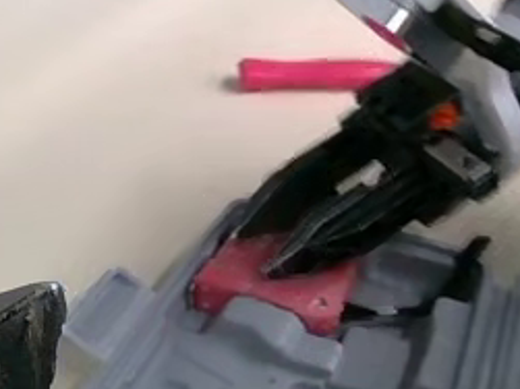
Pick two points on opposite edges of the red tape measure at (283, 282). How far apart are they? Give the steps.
Physical span ~ 5.9 cm
Edge pixels: (201, 268), (350, 295)
Span in pixels = sqrt((350 - 201)**2 + (295 - 268)**2) = 151 px
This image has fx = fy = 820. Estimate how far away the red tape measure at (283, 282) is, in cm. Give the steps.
Depth = focal length * physical span / span in pixels = 820 * 5.9 / 151 = 32.0 cm
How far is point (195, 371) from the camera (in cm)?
28.6
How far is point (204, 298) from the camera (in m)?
0.31
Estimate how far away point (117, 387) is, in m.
0.28
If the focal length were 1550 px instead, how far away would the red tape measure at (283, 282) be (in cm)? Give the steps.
Depth = focal length * physical span / span in pixels = 1550 * 5.9 / 151 = 60.6 cm
